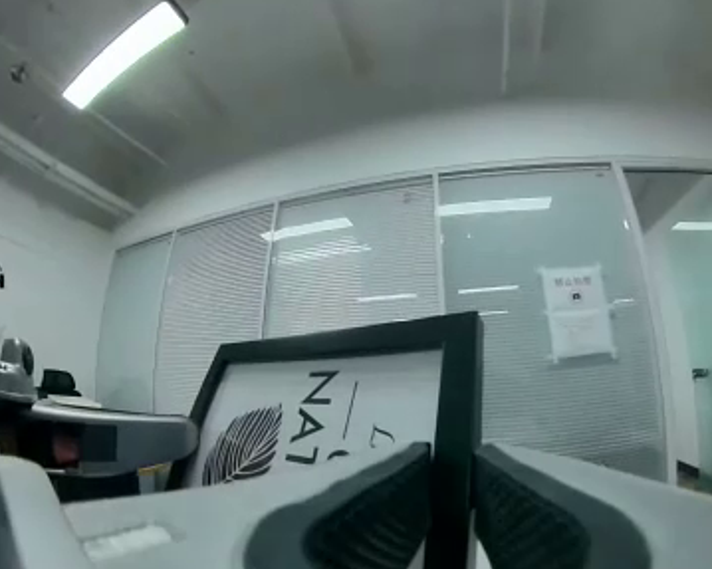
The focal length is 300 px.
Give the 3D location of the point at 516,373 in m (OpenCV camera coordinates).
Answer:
(0.751, 0.437, 1.263)

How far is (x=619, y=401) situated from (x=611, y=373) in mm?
148

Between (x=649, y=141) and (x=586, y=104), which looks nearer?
(x=649, y=141)

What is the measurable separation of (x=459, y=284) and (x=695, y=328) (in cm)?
195.7

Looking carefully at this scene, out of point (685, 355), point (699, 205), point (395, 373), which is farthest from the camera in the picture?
point (685, 355)

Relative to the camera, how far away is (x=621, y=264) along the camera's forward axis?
46.14 inches

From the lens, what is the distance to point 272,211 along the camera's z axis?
215.4 centimetres

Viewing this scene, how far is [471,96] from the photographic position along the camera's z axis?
72.63 inches

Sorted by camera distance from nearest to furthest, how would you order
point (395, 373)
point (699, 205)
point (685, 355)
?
point (395, 373)
point (699, 205)
point (685, 355)

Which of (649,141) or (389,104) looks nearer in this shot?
(649,141)

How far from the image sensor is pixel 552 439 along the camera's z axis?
1107 millimetres

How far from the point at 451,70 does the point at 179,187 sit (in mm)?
2568

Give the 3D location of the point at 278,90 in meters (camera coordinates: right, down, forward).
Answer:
(-0.762, -1.691, 2.511)

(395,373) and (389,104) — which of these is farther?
(389,104)

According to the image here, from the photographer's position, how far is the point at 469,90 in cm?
186.5

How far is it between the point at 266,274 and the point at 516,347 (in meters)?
1.563

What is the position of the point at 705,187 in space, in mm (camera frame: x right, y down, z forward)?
(2214, -710, 1077)

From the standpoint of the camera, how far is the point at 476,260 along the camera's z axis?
1.494m

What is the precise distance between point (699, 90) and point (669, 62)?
0.347 m

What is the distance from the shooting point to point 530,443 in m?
1.146

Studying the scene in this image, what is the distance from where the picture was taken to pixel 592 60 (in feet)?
5.007

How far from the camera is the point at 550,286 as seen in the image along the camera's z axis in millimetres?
1303

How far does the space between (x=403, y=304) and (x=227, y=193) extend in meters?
1.760
